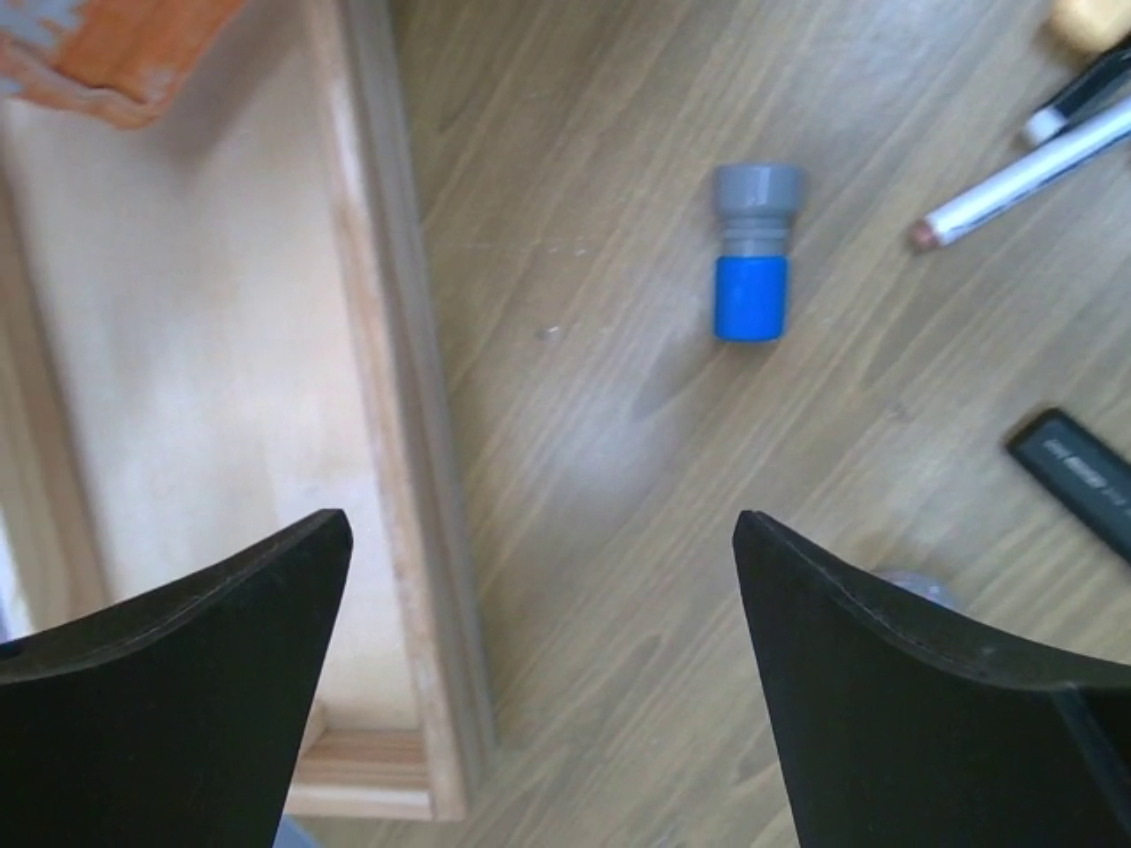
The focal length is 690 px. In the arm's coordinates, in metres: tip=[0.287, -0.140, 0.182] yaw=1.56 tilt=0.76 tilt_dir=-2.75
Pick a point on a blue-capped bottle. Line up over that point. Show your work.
Blue-capped bottle: at (755, 257)
Where the gripper would land: (689, 409)
Offset right in the image ≈ 0.028 m
Offset up in the image ≈ 0.062 m
Image right, in the arm's axes = (cos(yaw), sin(yaw)) = (cos(1.56), sin(1.56)) = (0.011, 1.000)
Image up, in the arm's axes = (-sin(yaw), cos(yaw)) = (-1.000, 0.011)
Move = offset right × image right + offset up × image up = 0.028 × (0.011, 1.000) + 0.062 × (-1.000, 0.011) = (-0.062, 0.029) m
Goal = tip + move = (0.287, -0.140) + (-0.062, 0.029) = (0.225, -0.111) m
Distance to move = √((-0.062)² + 0.029²) = 0.068 m
Lined up before the move (within 0.02 m)? 0.068 ≥ 0.02, so no
